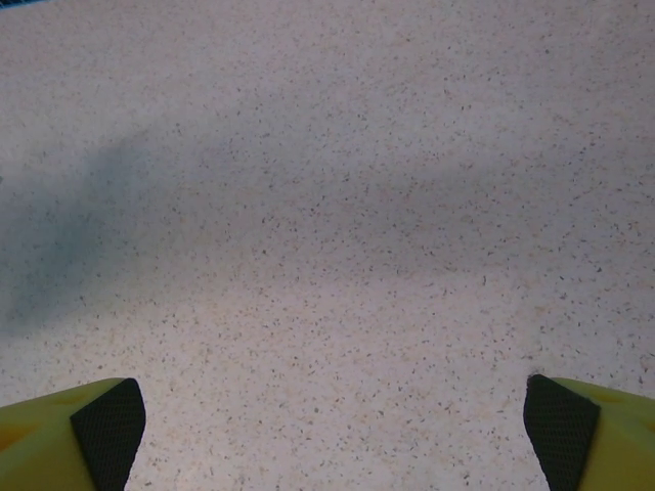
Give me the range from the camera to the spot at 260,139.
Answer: ~16.3 inches
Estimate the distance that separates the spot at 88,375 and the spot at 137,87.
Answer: ~12.9 inches
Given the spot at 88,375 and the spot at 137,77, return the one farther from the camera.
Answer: the spot at 137,77
